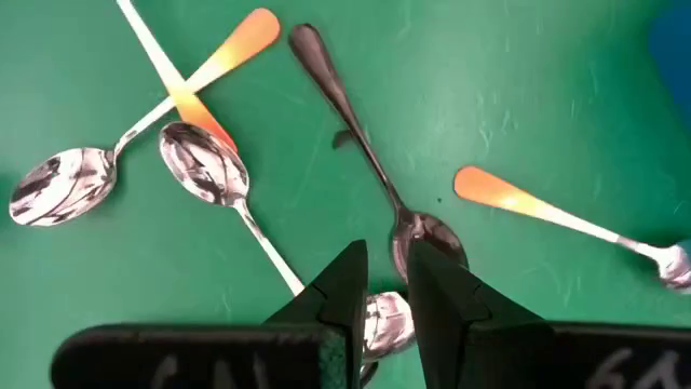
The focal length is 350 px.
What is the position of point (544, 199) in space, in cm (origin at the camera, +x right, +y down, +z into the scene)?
(11.9, 0.2, 21.1)

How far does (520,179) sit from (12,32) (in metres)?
0.298

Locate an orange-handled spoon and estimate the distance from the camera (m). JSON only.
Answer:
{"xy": [518, 202], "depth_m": 0.206}

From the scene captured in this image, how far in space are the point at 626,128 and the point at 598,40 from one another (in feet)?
0.175

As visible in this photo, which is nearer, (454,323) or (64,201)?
(454,323)

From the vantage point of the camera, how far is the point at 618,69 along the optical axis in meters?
0.198

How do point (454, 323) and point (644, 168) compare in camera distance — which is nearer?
point (454, 323)

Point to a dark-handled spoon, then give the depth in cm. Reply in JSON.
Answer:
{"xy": [341, 106], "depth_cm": 19.7}

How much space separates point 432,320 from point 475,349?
0.020 metres

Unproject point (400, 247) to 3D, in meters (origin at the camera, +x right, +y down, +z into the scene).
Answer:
(0.031, 0.032, 0.213)

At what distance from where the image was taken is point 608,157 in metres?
0.207

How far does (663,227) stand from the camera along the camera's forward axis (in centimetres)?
21.5

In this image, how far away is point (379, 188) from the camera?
0.680 feet

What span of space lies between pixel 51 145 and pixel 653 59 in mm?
349

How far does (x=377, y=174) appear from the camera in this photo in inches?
8.08

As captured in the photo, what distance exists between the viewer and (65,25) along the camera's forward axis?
18.9 cm

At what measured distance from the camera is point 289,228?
0.211m

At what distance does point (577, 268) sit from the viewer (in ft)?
0.721
